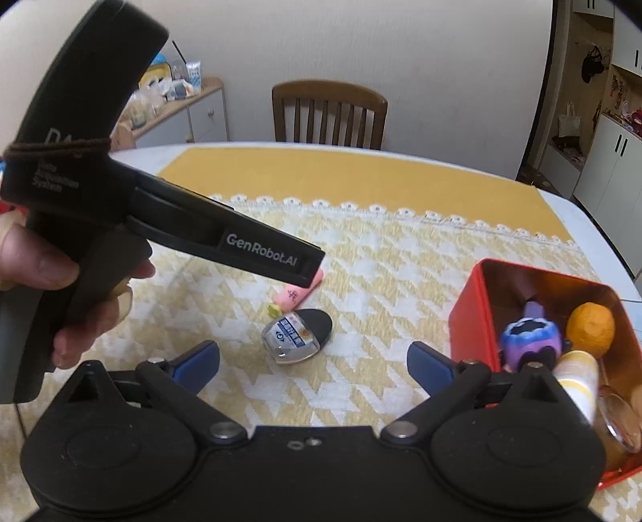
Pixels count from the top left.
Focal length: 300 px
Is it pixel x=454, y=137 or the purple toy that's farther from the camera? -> pixel x=454, y=137
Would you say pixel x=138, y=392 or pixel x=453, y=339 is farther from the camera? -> pixel x=453, y=339
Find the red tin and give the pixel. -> x=470, y=321
